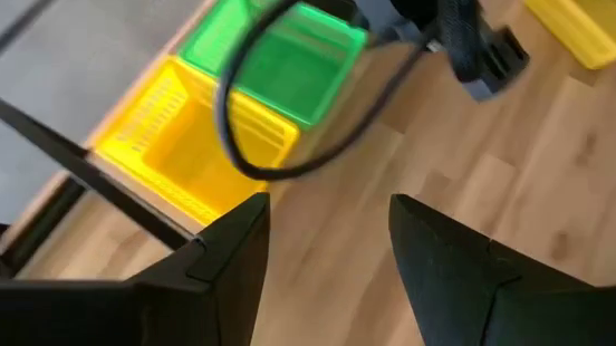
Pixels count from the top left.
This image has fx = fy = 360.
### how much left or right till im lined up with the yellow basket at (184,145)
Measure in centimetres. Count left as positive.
13.7

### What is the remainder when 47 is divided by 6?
The remainder is 5.

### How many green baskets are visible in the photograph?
There is one green basket visible.

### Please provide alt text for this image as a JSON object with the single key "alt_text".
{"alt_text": "View past two black gripper fingers of a wooden surface with yellow and green plastic baskets and a black cable looping overhead."}

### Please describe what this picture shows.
The picture shows a wooden surface with brightly coloured plastic baskets, a looping black cable, and the dark fingers of a gripper in the foreground.

